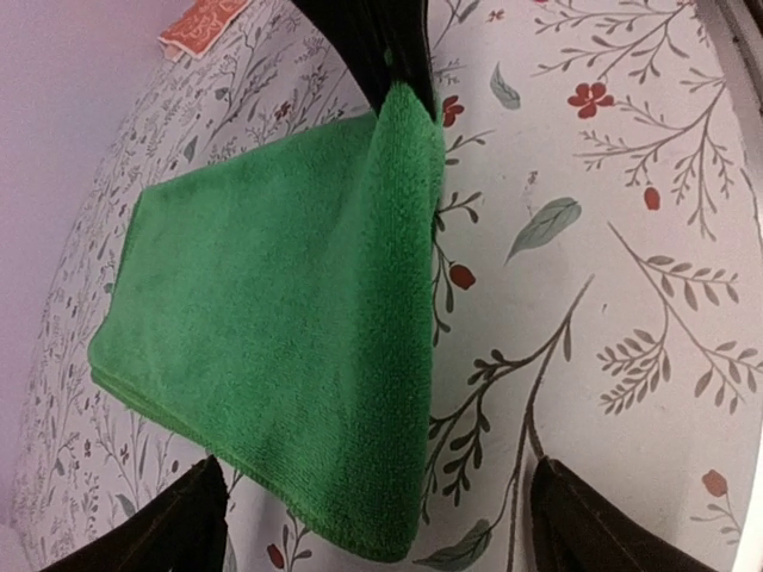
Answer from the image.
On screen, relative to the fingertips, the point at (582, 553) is lower.
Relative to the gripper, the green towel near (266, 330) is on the left.
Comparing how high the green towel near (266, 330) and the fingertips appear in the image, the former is higher.
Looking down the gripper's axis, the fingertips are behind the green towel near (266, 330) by 7.3 cm.
